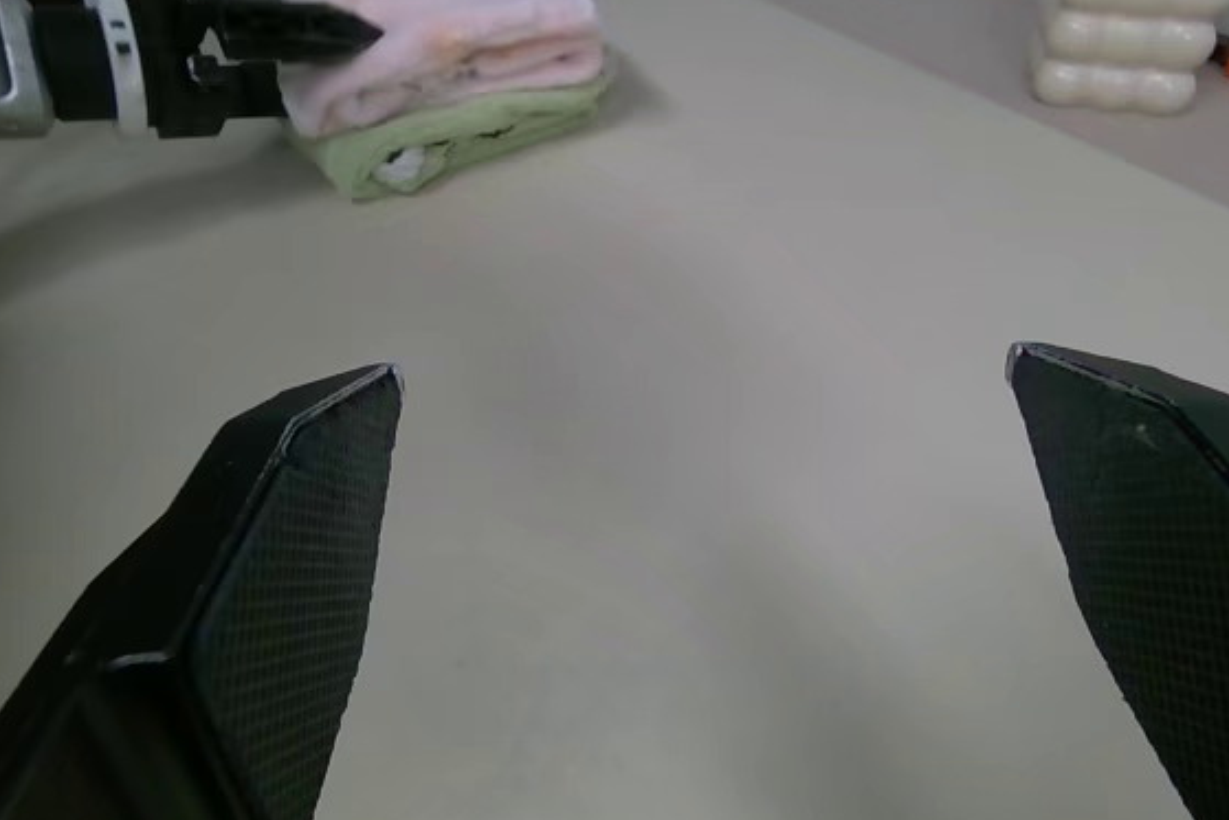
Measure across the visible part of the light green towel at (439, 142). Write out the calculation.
True size ≈ 15.5 cm
Edge pixels: (322, 167), (596, 110)
Apparent size = √((596 − 322)² + (167 − 110)²) = 280 px
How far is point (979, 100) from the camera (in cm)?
51.9
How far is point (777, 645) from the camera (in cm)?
22.6
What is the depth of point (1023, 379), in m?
0.10
